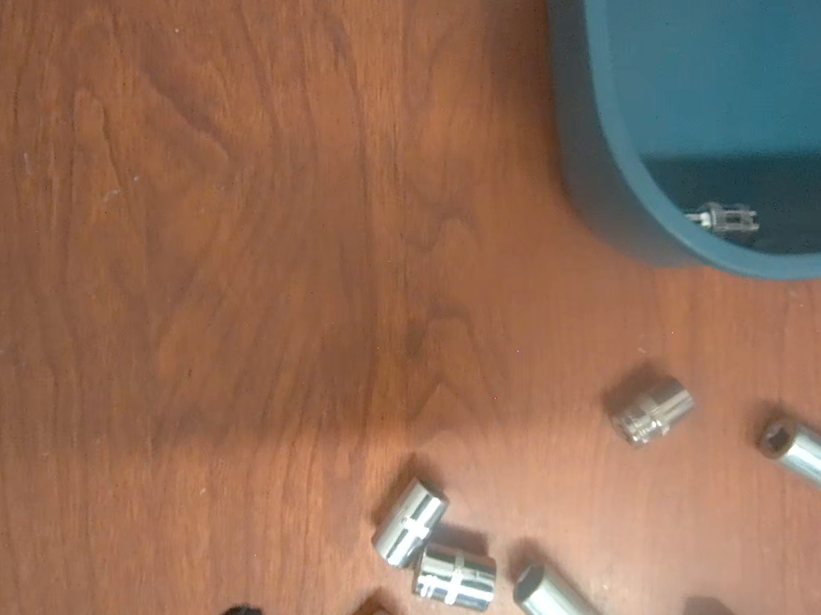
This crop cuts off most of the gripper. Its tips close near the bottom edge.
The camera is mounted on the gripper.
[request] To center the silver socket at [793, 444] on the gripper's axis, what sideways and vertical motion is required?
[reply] To center the silver socket at [793, 444] on the tool axis, the gripper moves 11.4 centimetres right and 2.9 centimetres down.
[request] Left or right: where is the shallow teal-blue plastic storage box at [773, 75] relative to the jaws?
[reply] Should be right.
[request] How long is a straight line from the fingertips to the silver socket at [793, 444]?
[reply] 14.4 centimetres from the fingertips.
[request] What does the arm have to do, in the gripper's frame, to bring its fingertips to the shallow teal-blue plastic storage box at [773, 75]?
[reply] The gripper should go 11.2 centimetres right, 8.3 centimetres up and 14.9 centimetres forward.
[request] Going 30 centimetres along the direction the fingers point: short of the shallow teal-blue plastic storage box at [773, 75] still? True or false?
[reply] False
